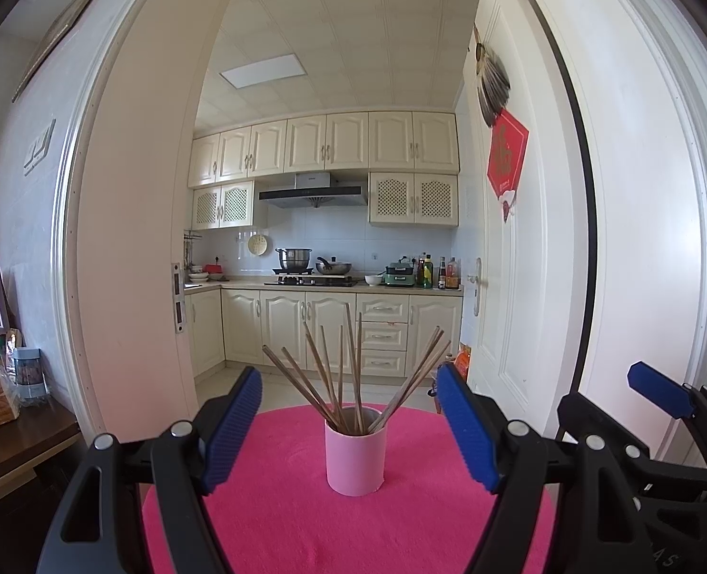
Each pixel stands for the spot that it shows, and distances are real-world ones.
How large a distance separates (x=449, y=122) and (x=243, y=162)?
1.856m

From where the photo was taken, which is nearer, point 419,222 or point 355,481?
point 355,481

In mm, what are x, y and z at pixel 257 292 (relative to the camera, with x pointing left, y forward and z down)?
(793, 2334, 41)

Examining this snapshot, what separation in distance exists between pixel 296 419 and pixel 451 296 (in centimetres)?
178.3

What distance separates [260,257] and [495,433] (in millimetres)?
2919

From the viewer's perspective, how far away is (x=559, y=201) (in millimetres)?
467

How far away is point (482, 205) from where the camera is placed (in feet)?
3.630

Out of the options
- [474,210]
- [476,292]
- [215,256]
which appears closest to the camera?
[476,292]

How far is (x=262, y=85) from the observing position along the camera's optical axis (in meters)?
1.745

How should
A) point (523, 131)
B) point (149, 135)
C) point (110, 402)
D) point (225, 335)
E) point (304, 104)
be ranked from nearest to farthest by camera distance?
point (110, 402) → point (149, 135) → point (523, 131) → point (304, 104) → point (225, 335)

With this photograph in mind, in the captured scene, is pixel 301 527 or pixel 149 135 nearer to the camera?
pixel 301 527

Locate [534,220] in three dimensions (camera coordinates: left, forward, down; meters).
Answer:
(-0.449, 0.619, -0.168)

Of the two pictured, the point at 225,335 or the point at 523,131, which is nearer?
the point at 523,131

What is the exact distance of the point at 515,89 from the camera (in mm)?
596

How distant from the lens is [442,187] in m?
2.251

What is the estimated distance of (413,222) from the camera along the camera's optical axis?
7.674ft

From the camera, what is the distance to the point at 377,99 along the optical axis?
2.025 meters

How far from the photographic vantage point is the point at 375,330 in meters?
2.212

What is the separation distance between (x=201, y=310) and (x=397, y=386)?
65.82 inches

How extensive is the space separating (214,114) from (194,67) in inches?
86.11

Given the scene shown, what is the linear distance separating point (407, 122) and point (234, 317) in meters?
2.224

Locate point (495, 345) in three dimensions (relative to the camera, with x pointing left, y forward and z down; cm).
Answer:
(-48.4, 90.2, 19.6)

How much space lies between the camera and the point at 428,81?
1692mm
